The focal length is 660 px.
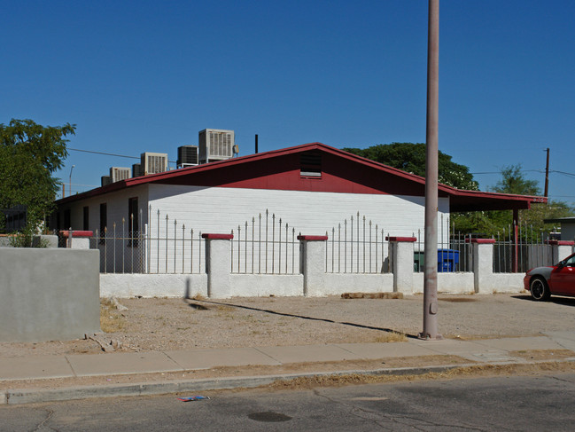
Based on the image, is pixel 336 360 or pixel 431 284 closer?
pixel 336 360

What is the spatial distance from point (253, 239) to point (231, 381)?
38.2 feet

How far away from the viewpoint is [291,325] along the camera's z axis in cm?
1279

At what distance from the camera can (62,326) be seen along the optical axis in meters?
10.8

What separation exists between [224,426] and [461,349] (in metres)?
5.53

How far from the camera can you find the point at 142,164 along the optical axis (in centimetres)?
2736

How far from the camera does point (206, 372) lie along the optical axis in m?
8.60

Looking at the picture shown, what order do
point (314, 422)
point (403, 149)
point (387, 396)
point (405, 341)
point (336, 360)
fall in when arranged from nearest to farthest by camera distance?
point (314, 422) → point (387, 396) → point (336, 360) → point (405, 341) → point (403, 149)

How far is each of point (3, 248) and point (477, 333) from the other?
862cm

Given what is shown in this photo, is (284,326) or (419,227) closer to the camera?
(284,326)

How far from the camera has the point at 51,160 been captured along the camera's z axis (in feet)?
106

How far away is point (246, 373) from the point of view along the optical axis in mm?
8625

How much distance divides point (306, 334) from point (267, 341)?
980mm

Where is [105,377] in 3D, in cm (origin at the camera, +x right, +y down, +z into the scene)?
(-224, 199, 815)

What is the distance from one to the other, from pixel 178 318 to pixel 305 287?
5524 millimetres

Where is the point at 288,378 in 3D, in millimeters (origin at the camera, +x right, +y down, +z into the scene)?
(11, 2079, 8453)

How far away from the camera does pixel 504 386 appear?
849 cm

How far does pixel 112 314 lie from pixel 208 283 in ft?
13.0

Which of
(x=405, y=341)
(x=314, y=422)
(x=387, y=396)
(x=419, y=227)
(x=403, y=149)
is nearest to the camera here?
(x=314, y=422)

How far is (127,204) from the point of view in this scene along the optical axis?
21797mm

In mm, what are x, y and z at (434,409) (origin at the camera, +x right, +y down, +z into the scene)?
(1600, 2101, 7172)

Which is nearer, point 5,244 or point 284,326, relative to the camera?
point 284,326

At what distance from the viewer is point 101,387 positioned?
761cm
